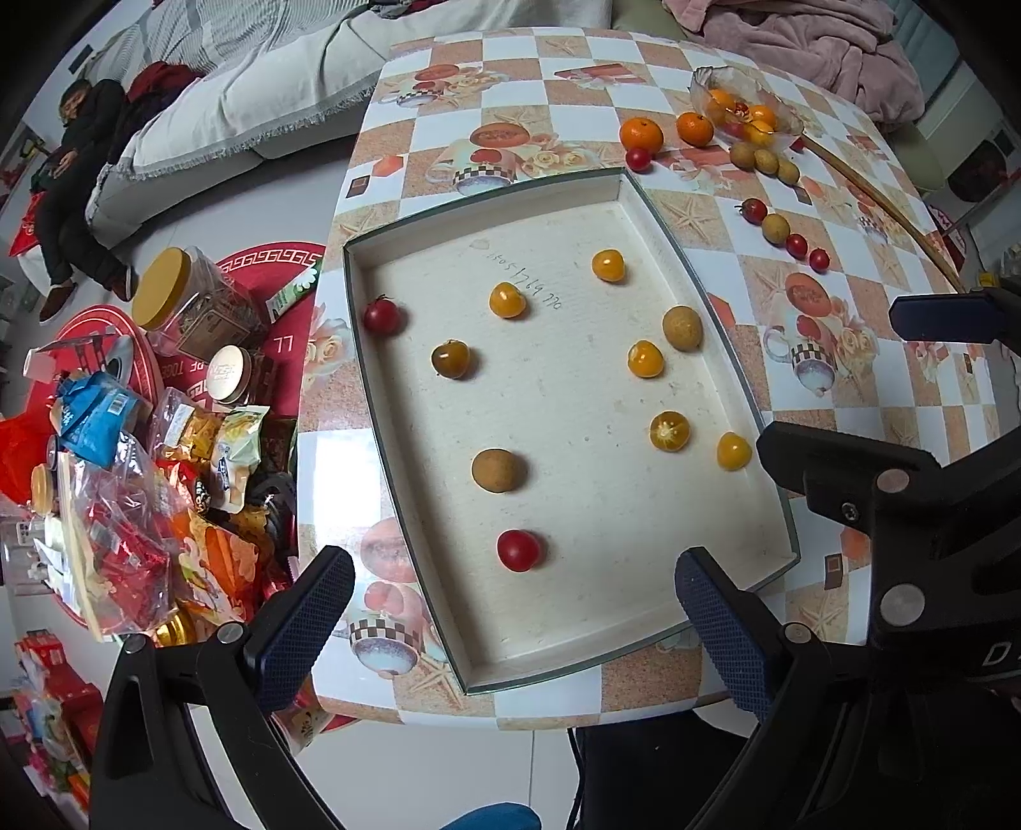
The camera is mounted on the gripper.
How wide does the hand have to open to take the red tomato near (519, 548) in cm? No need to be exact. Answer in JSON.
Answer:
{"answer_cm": 2}
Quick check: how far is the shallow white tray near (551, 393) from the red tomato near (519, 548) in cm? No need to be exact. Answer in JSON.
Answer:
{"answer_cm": 9}
